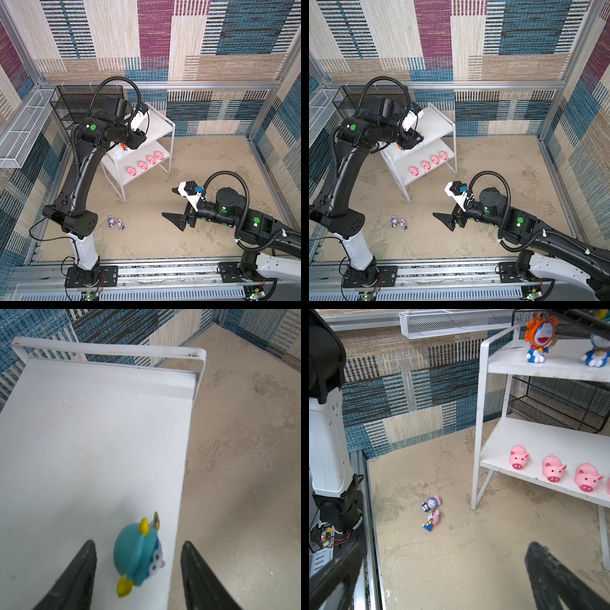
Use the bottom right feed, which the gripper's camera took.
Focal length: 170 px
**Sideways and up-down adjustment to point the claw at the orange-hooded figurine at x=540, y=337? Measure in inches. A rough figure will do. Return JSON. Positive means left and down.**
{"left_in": -5, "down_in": -5}

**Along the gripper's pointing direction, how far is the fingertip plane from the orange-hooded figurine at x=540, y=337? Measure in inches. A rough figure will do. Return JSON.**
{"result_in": 7}

